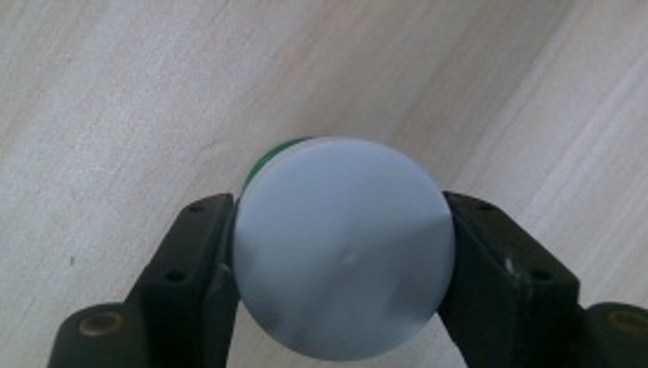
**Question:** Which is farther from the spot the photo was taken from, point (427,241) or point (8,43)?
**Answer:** Point (8,43) sits farther back.

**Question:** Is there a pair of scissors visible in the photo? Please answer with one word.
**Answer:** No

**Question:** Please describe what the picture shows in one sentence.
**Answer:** The picture shows a round object with a pale grey top and a sliver of green at its edge, positioned between two black gripper fingers above a light wood-grain surface.

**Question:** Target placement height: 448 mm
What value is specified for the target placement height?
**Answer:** 448 mm

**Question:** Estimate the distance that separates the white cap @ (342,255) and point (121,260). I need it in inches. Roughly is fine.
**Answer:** The distance is about 3 in.

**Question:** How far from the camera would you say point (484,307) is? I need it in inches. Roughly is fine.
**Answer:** Maybe 3 in.

